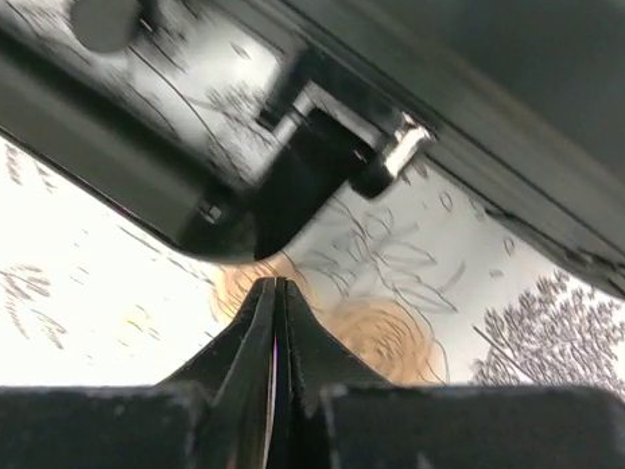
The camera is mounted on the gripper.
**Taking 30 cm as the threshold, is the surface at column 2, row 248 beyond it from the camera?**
No.

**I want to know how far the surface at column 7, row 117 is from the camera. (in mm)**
Approximately 126 mm.

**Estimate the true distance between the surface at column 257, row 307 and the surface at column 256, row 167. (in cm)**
I get 5.4 cm.

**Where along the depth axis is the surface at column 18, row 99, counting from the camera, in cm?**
It's 12.6 cm away.

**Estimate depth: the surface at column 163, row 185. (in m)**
0.133 m or so.

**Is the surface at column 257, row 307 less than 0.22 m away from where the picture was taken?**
Yes.

